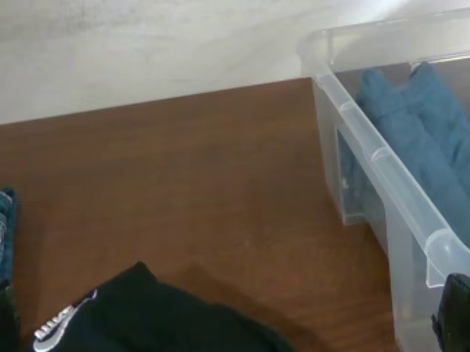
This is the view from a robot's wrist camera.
Input: In the hand cam, gripper up or down to aim squarely at the black garment at (148, 337)? Reply in plain English.
Output: Down from the camera's view.
Input: Q: fingertip offset to the white logo at (50, 333) in gripper frame? Reply in plain English.
Output: Move 9.7 centimetres left, 12.1 centimetres down and 9.4 centimetres forward.
Input: Relative to my fingertips, how far to the side is the black garment at (148, 337)? Reply in plain English.
Output: For the black garment at (148, 337): 4.6 centimetres left.
Input: Find the depth of the black garment at (148, 337). Reply in plain English.
Output: 23.8 centimetres, roughly.
